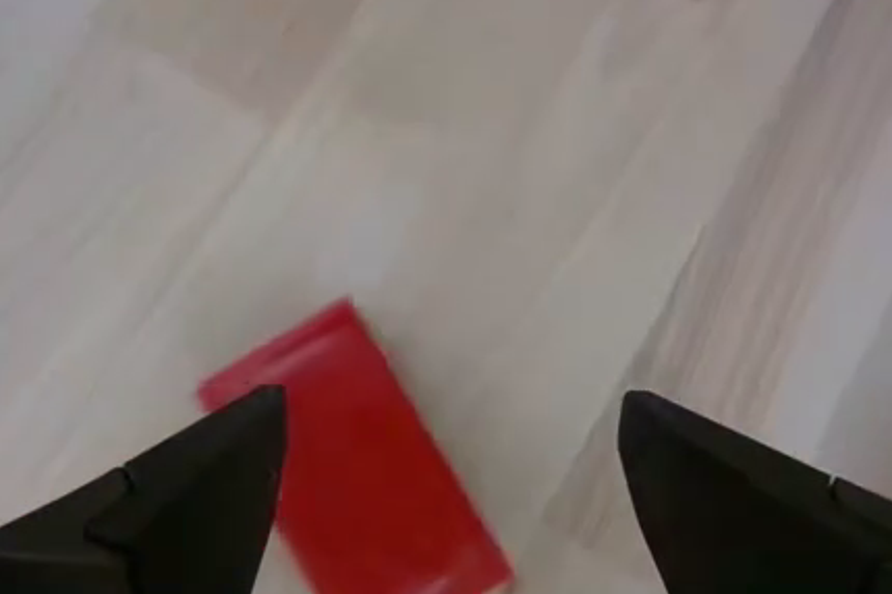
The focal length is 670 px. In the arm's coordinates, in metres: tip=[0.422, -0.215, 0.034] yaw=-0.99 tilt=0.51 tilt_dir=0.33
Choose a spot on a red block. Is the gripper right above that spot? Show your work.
Red block: pixel (397, 553)
Spot straight below the gripper: (425, 414)
Error right in the picture ≈ -0.005 m
Error up in the picture ≈ -0.026 m
Picture right, in the arm's axes = (cos(yaw), sin(yaw)) = (cos(-0.99), sin(-0.99)) = (0.549, -0.836)
Picture up, in the arm's axes = (-sin(yaw), cos(yaw)) = (0.836, 0.549)
Move = error right × picture right + error up × picture up = -0.005 × (0.549, -0.836) + (-0.026) × (0.836, 0.549) = (-0.024, -0.010) m
Goal = tip + move = (0.422, -0.215) + (-0.024, -0.010) = (0.398, -0.225) m
Distance to move = √((-0.024)² + (-0.010)²) = 0.026 m
Lined up (within 0.02 m)? 0.026 ≥ 0.02, so no
